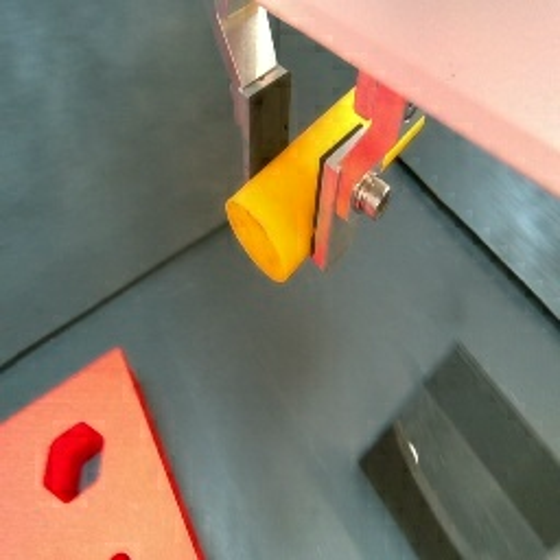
[INFO] the surface at (366, 60) camera range (millimetres): 66
[INFO] the surface at (539, 298) depth estimate (millimetres): 334
[INFO] measured depth of the surface at (57, 250) (millimetres): 281
[INFO] the surface at (539, 394) z-depth (millimetres): 301
[INFO] camera range to the surface at (346, 372) (millimetres): 298
[INFO] distance camera to the surface at (147, 259) (millimetres): 317
